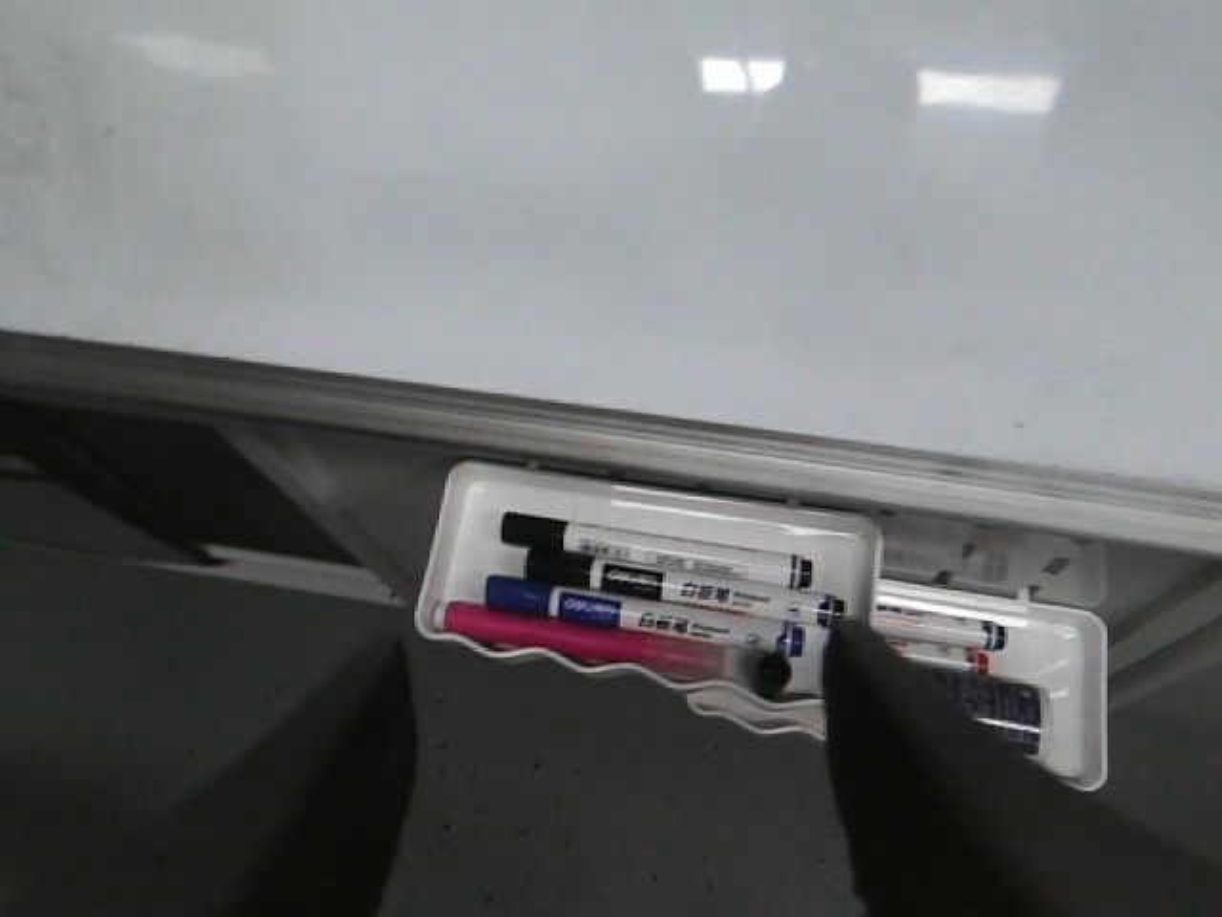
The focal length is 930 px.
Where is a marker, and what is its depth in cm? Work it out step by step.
Location: (774, 568)
Opposite edges: (501, 528), (812, 574)
Span in pixels = sqrt((812 - 501)^2 + (574 - 528)^2) = 314 px
Physical span ≈ 14.4 cm
Depth = focal length * physical span / span in pixels = 930 * 14.4 / 314 = 42.6 cm
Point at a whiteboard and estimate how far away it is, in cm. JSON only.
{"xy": [892, 224], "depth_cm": 24.1}
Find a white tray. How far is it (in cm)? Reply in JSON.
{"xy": [842, 543], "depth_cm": 41.6}
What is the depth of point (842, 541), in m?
0.416
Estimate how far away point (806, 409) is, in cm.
26.6
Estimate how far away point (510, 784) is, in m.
1.042
